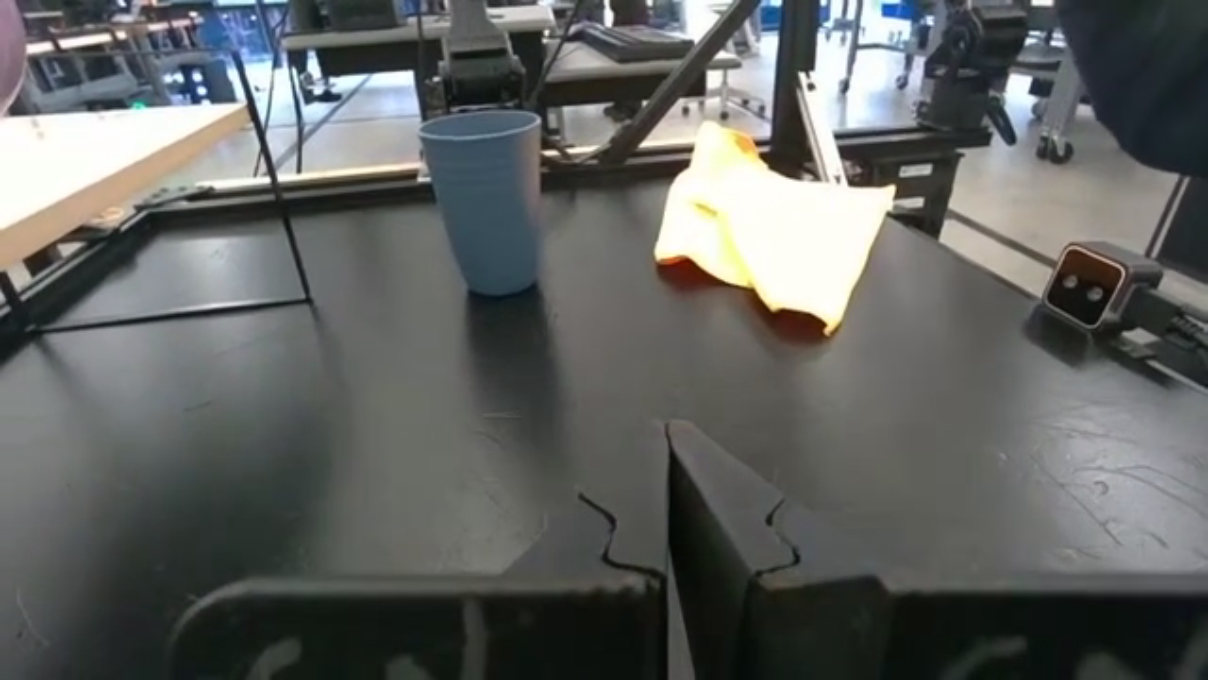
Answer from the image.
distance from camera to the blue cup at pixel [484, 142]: 39.7 cm.
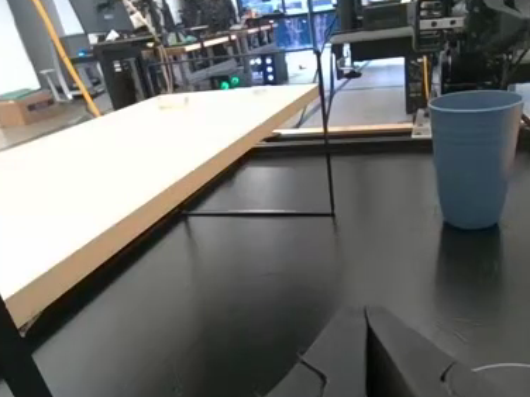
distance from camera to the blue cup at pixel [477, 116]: 39.2 cm.
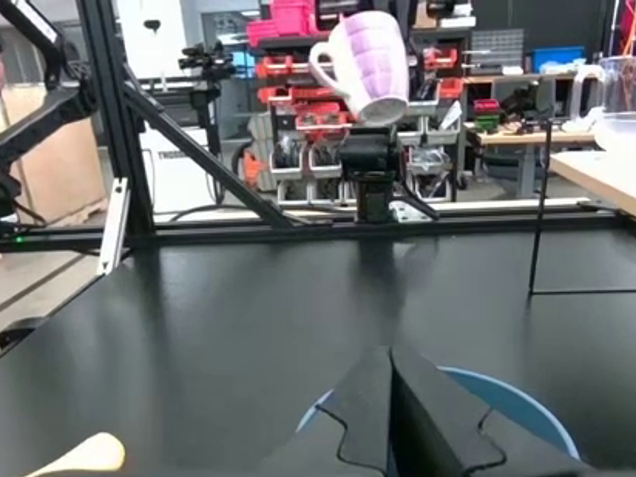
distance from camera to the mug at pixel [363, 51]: 56.2 cm.
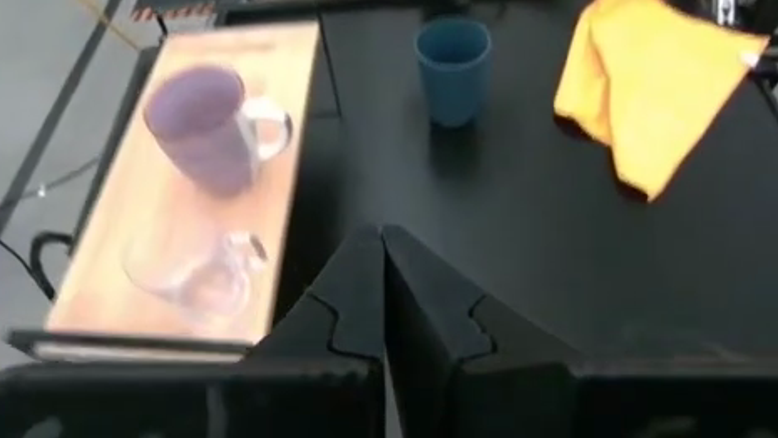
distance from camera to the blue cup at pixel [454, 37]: 65.4 cm.
